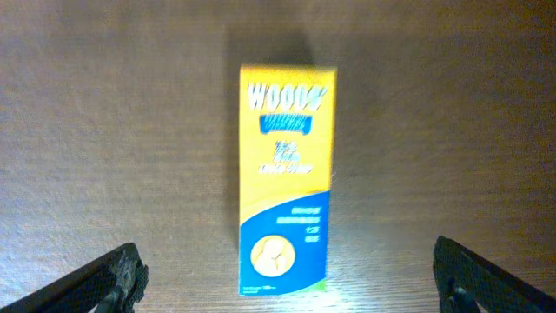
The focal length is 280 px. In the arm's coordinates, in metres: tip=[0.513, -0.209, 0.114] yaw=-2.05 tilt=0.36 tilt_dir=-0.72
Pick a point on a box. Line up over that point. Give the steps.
Box: pixel (287, 92)
Going straight down, the gripper lands at: (264, 203)
Gap right in the image: about 0.013 m
Gap up in the image: about 0.066 m
Image right, in the arm's axes = (cos(yaw), sin(yaw)) = (cos(-2.05), sin(-2.05)) = (-0.461, -0.887)
Image up, in the arm's axes = (-sin(yaw), cos(yaw)) = (0.887, -0.461)
Move = gap right * image right + gap up * image up = 0.013 * (-0.461, -0.887) + 0.066 * (0.887, -0.461) = (0.053, -0.042) m
Goal = tip + move = (0.513, -0.209) + (0.053, -0.042) = (0.566, -0.251) m
Length of the move = sqrt(0.053^2 + (-0.042)^2) = 0.068 m
Lined up before the move (within 0.02 m)? 0.068 >= 0.02, so no
